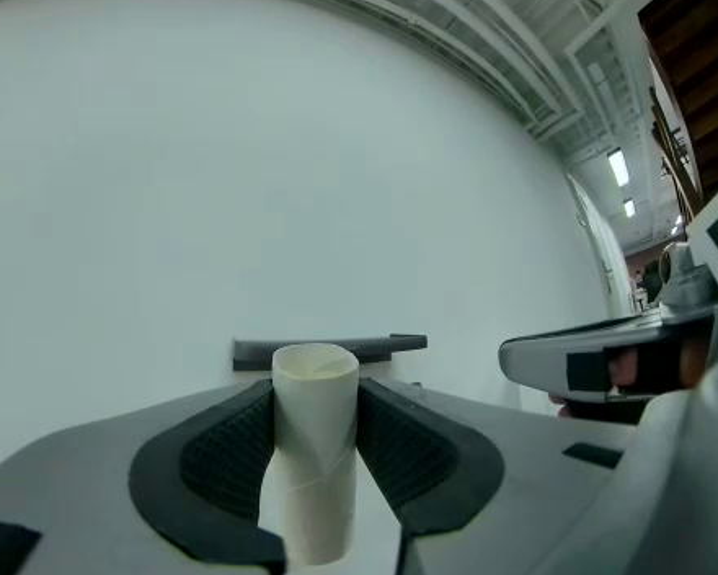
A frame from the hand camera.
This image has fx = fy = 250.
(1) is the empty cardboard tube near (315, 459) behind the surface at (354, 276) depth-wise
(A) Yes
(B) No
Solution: (B) No
